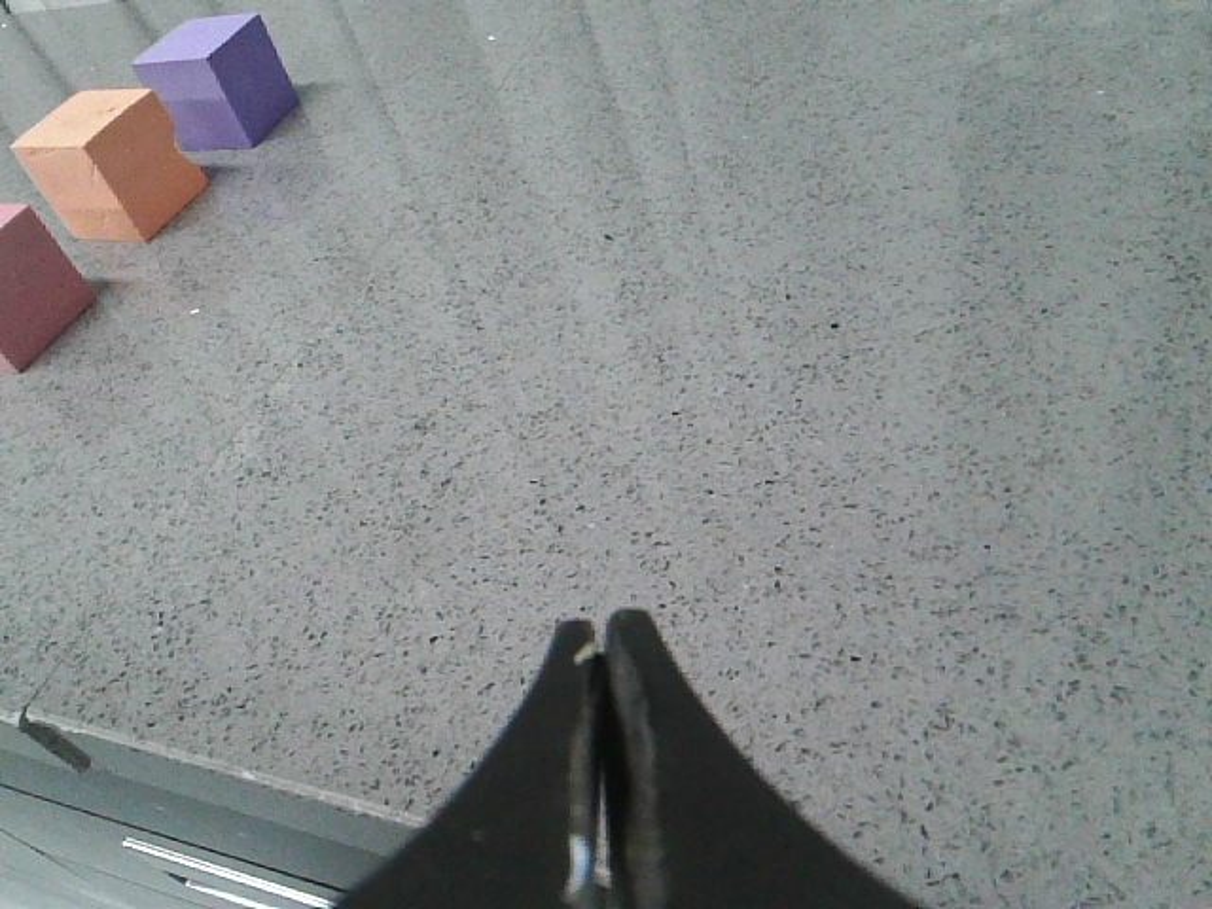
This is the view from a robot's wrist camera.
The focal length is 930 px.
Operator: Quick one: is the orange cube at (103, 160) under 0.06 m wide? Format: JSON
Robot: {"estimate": false}
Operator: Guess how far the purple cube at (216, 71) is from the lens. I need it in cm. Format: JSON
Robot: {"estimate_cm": 56}
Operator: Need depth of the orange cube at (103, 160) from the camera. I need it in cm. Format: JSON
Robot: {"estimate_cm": 51}
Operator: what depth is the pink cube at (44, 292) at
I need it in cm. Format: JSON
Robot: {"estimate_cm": 47}
